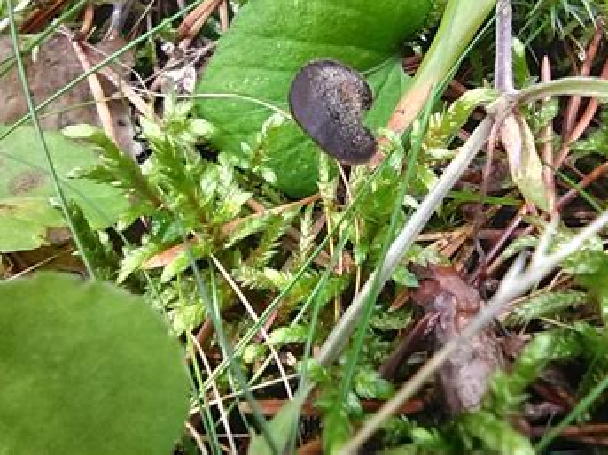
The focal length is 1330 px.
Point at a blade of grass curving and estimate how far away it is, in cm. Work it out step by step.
Position in the image: (380, 277)
Endpoints: (341, 404), (426, 110)
Span in pixels = √((426 − 341)² + (404 − 110)²) = 306 px
True span ≈ 4.4 cm
Distance = focal length × true span ÷ span in pixels = 1330 × 4.4 ÷ 306 = 19.1 cm
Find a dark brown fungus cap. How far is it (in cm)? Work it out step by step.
Position in the image: (334, 110)
Endpoints: (309, 62), (360, 163)
Span in pixels = √((360 − 309)² + (163 − 62)²) = 113 px
True span ≈ 1.9 cm
Distance = focal length × true span ÷ span in pixels = 1330 × 1.9 ÷ 113 = 22.4 cm
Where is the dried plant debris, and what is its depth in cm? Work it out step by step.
Position in the image: (449, 326)
Endpoints: (438, 266), (477, 406)
Span in pixels = √((477 − 438)² + (406 − 266)²) = 145 px
True span ≈ 2.2 cm
Distance = focal length × true span ÷ span in pixels = 1330 × 2.2 ÷ 145 = 20.2 cm
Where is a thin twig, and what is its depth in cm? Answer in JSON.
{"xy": [504, 45], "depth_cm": 23.6}
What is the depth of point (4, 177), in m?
0.246
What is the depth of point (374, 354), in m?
0.208
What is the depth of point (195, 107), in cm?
24.2
